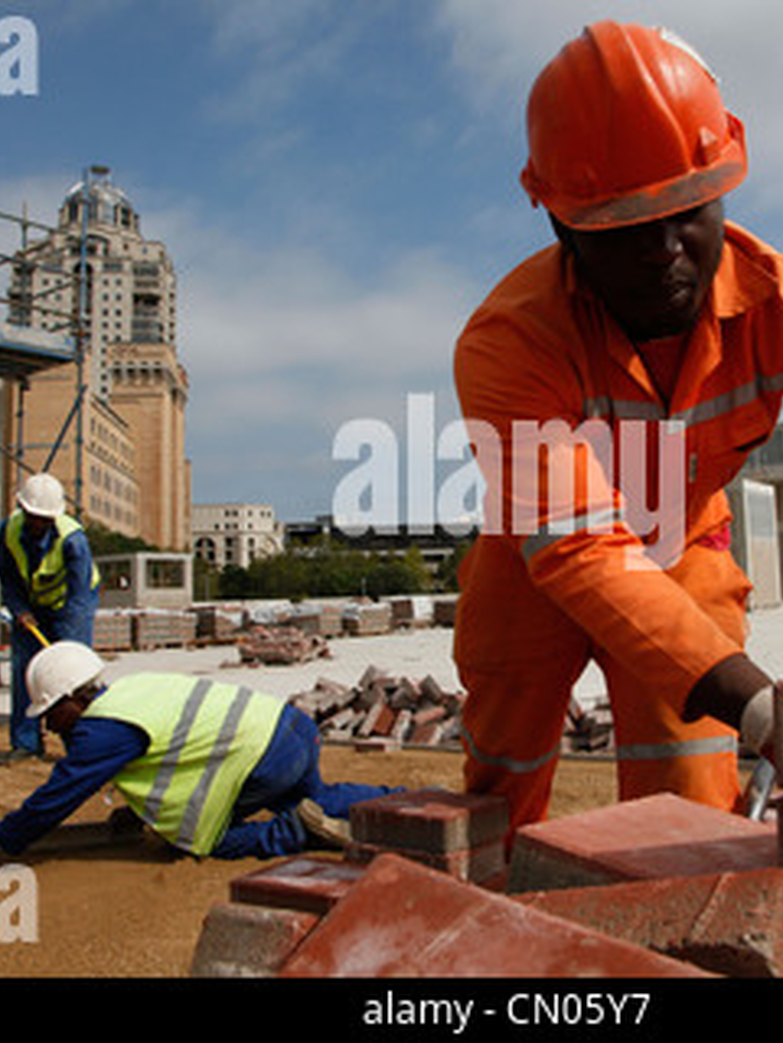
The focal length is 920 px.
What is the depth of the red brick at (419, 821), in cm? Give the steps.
Opposite edges: (349, 820), (508, 820)
Real span ≈ 38.9 cm
Span in the image = 508 - 349 = 159 px
Distance from the camera = focal length × real span / span in the image = 920 × 38.9 / 159 = 225.1 cm
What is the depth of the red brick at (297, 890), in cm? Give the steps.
Opposite edges: (228, 897), (366, 863)
Real span ≈ 28.0 cm
Span in the image = √((366 - 228)² + (897 - 863)²) = 142 px
Distance from the camera = focal length × real span / span in the image = 920 × 28.0 / 142 = 181.4 cm
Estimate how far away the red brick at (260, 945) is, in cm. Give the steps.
Opposite edges: (203, 920), (307, 934)
Real span ≈ 16.2 cm
Span in the image = √((307 - 203)² + (934 - 920)²) = 105 px
Distance from the camera = focal length × real span / span in the image = 920 × 16.2 / 105 = 141.9 cm
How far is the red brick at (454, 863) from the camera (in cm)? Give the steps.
Opposite edges: (351, 848), (506, 877)
Real span ≈ 38.5 cm
Span in the image = √((506 - 351)² + (877 - 848)²) = 158 px
Distance from the camera = focal length × real span / span in the image = 920 × 38.5 / 158 = 224.2 cm
